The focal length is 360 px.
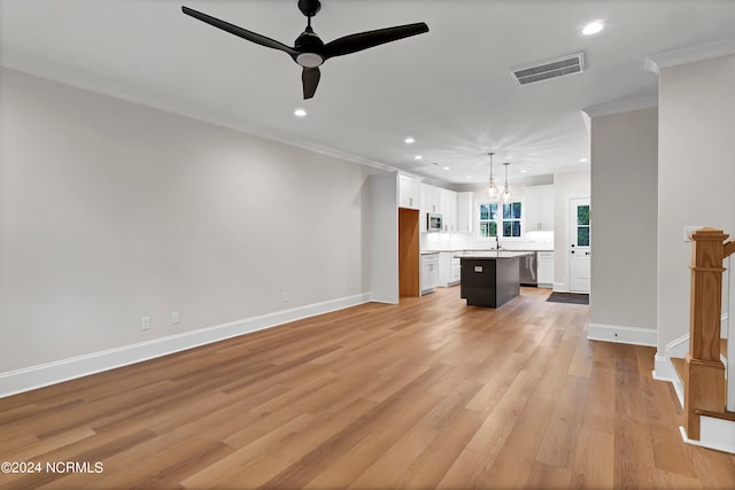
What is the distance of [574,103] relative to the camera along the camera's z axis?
13.8 feet

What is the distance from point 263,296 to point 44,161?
2.82m

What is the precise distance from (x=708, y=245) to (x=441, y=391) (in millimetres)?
2055

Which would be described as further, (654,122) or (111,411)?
(654,122)

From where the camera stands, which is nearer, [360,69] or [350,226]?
[360,69]

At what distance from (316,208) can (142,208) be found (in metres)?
2.68

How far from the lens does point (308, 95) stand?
2.83 m

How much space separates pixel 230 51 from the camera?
298cm

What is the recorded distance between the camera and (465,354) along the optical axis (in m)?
3.90

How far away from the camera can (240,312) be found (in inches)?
191

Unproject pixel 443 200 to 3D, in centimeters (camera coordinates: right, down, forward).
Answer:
(201, -118, 943)

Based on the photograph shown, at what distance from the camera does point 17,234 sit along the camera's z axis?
3.07m

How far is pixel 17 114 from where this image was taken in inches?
121

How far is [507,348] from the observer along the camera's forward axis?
13.4 ft

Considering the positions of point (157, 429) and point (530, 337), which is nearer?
point (157, 429)

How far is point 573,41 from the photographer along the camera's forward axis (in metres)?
2.87

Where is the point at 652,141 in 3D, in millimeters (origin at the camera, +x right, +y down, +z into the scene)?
(3293, -1193, 4129)

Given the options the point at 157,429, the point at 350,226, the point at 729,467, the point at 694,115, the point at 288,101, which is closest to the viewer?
the point at 729,467

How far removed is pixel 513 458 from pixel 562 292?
7.18 meters

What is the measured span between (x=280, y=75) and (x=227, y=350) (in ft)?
10.00

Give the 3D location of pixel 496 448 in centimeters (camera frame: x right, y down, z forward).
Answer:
(77, 122, 214)

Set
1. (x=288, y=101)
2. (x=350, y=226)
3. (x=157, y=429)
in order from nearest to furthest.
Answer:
(x=157, y=429) < (x=288, y=101) < (x=350, y=226)

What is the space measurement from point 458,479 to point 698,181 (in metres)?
3.12
